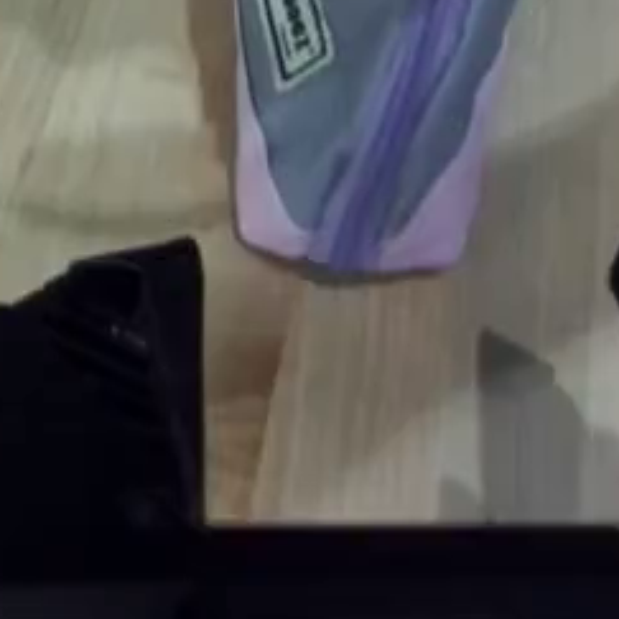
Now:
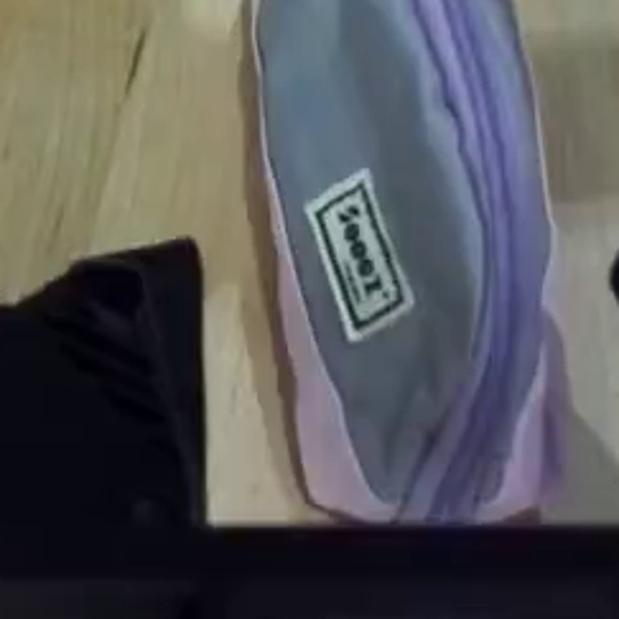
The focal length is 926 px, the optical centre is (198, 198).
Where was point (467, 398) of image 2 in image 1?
[377, 135]
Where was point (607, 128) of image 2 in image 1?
out of view
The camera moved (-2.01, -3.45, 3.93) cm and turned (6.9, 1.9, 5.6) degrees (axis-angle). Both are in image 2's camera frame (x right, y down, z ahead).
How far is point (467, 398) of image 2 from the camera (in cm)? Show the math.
Match in image 1: (377, 135)
Lens distortion: small
Corrected for the turn = (377, 135) rotated by (-6.9, -1.9, -5.6) degrees = (344, 231)
Parallax in y = 231 − 398 = -167 px
Pixels from centre = 231 − 198 = 33 px
Depth = (focal length × move down − pixels from centre × move ahead) ÷ parallax = (926 × (-3.45) − 33 × 3.93) ÷ (-167) = (-3194.7 − 129.69) ÷ (-167) = -3324.39 ÷ (-167) = 19.9 cm
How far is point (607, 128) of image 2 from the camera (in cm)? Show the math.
Match in image 1: out of view, so can't triangulate
Estimated depth ≈ 32.3 cm
